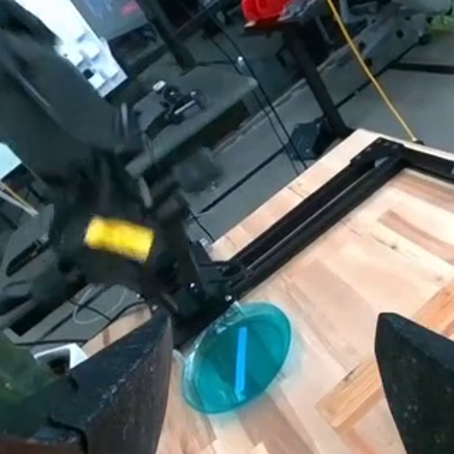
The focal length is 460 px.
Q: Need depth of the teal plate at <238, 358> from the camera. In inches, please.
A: It's roughly 22.3 in from the lens.
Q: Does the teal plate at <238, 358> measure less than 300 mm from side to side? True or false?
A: true
